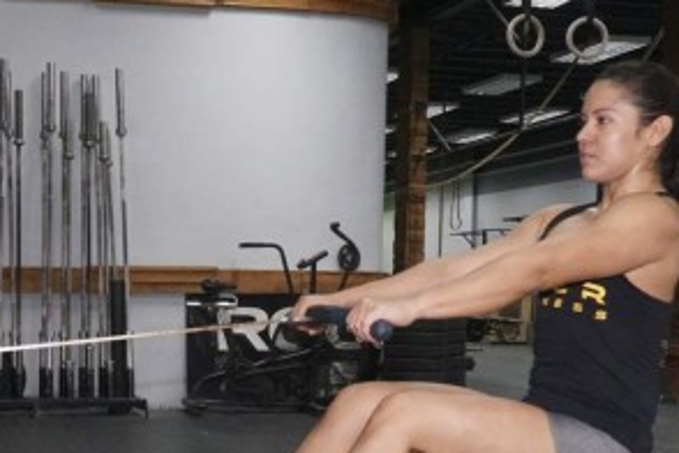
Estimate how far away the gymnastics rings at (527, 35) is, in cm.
591.4
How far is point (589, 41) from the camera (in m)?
6.008
